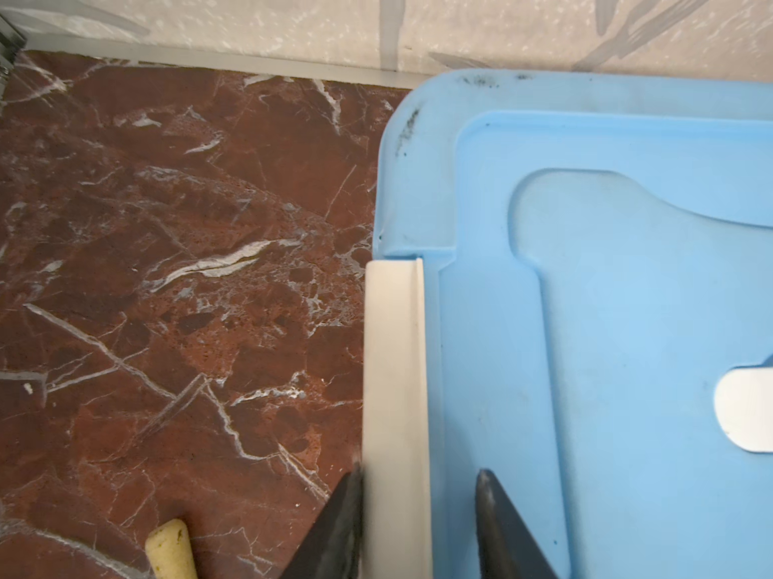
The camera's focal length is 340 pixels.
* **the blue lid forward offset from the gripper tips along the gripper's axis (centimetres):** 6.4
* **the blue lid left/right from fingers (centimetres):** right: 9.2
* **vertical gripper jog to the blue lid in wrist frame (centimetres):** up: 5.1
